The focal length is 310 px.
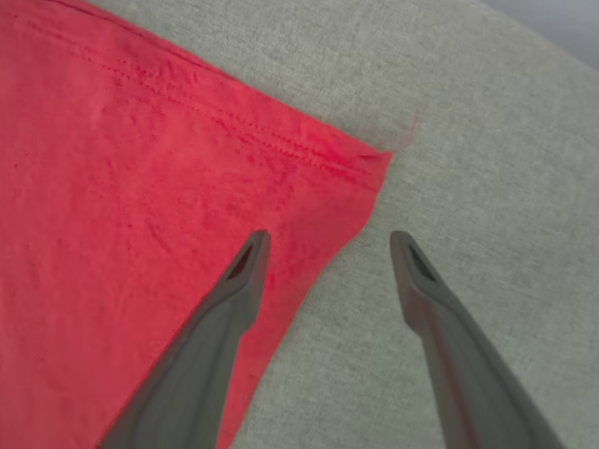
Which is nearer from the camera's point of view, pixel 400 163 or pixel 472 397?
pixel 472 397

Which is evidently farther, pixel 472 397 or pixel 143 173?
pixel 143 173

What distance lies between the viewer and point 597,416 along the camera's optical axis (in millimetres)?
159

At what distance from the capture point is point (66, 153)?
0.466 ft

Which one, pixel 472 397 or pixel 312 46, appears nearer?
pixel 472 397

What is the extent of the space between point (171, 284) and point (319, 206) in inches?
3.08

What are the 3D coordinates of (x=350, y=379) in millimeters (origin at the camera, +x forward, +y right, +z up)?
(153, 26, -79)

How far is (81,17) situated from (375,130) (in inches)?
5.89

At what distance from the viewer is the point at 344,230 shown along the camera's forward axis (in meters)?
0.148

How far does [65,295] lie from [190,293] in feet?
0.184

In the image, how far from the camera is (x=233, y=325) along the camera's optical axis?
76 millimetres

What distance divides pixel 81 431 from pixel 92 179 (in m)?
0.117

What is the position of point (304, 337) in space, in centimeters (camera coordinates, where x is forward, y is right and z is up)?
(15.1, 0.3, -5.6)

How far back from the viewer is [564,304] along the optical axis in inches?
6.04

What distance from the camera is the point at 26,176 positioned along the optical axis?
0.142 m

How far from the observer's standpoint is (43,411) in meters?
0.146

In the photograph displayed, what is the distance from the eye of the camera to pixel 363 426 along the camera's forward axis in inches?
6.13

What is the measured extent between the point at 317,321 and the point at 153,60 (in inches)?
5.77

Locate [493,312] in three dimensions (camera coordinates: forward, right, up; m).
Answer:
(0.152, 0.103, -0.046)

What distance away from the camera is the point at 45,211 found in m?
0.142

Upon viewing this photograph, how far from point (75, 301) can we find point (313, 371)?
117 mm
